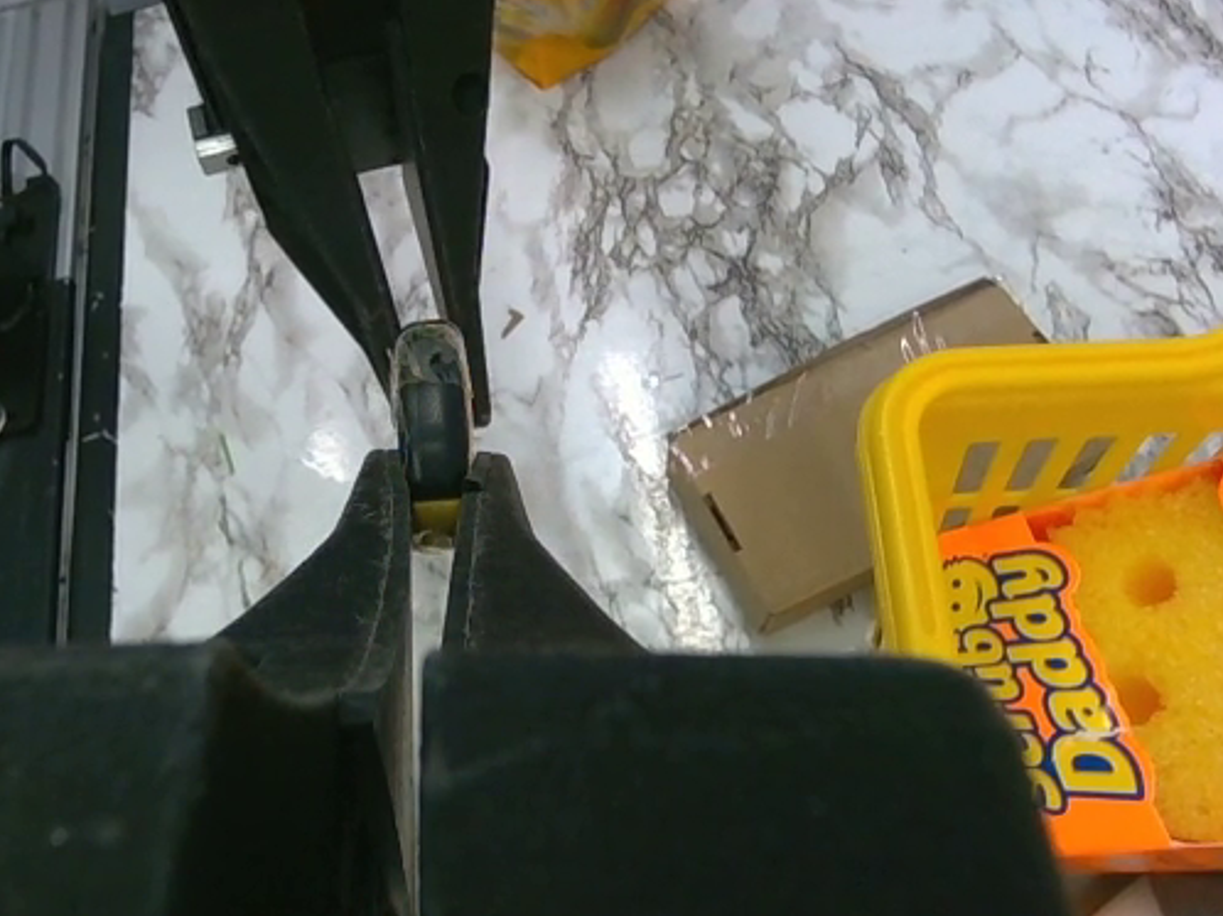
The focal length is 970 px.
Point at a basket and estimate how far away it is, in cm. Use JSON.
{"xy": [976, 435], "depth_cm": 27.3}
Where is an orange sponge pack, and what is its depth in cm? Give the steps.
Position in the image: (1111, 607)
Edge pixels: (1103, 492), (1110, 868)
Span in the image = sqrt((1110 - 1103)**2 + (868 - 492)**2) = 376 px
True span ~ 10.7 cm
Distance from the camera = focal length * true span / span in the image = 970 * 10.7 / 376 = 27.6 cm
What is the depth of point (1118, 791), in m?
0.26
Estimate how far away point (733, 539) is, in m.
0.44
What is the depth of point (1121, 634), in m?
0.28
